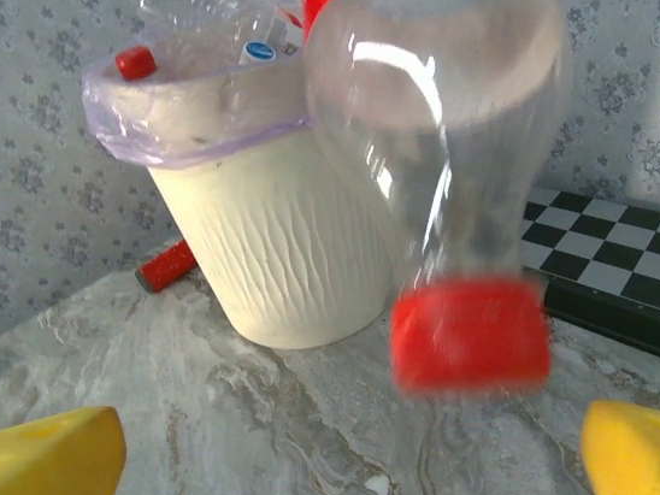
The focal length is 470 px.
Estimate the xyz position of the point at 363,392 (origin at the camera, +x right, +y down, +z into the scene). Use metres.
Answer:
(0.032, 0.140, 0.453)

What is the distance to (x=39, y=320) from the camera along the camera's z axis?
64.8 centimetres

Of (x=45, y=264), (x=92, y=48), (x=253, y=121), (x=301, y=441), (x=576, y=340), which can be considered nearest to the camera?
(x=253, y=121)

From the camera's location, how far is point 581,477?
0.348 metres

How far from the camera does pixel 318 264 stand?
0.446 m

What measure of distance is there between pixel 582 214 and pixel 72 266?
2.354ft

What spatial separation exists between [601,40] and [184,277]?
0.591 metres

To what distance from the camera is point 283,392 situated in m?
0.470

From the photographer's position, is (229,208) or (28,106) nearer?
(229,208)

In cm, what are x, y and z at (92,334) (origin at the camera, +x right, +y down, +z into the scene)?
(-30.1, 11.0, 60.5)

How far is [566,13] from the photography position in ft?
1.667

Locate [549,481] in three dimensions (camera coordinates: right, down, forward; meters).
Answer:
(0.169, 0.179, 0.351)

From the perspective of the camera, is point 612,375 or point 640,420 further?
point 612,375

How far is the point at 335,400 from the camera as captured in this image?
45.0cm

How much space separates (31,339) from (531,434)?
604mm

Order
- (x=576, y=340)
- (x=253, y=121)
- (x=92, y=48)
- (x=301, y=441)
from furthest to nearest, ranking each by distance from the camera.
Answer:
1. (x=92, y=48)
2. (x=576, y=340)
3. (x=301, y=441)
4. (x=253, y=121)

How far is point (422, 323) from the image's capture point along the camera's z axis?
0.282ft

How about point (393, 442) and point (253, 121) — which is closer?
point (253, 121)

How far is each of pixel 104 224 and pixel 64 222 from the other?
0.056 metres

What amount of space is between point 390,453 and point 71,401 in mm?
353

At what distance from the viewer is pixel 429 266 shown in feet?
0.310

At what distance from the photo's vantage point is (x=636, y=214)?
52.5 cm

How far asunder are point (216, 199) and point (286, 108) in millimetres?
99
